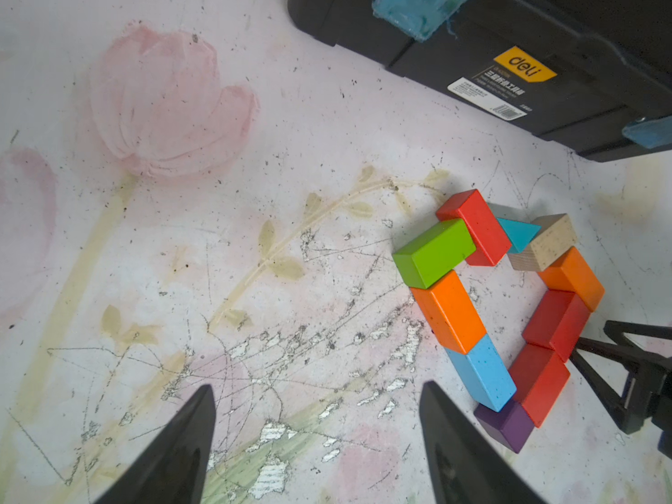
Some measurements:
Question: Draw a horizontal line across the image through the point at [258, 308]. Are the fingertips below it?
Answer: Yes

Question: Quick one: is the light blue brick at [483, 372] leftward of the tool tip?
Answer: No

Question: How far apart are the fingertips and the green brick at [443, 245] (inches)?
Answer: 7.5 inches

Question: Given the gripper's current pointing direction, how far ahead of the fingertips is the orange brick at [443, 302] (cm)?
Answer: 13.2 centimetres

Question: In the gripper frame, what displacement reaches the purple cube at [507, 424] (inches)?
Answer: 6.2 inches right; 6.5 inches down; 3.8 inches forward

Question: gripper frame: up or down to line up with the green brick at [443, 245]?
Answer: Down

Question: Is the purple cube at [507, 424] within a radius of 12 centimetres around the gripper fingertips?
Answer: No

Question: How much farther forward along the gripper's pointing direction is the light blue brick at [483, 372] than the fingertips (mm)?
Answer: 114 millimetres

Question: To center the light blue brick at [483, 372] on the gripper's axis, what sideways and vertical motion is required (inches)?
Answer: 5.4 inches right; 5.0 inches down

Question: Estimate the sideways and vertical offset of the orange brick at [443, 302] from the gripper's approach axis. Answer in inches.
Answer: 4.0 inches right; 2.9 inches down

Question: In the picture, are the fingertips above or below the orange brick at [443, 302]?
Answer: Below

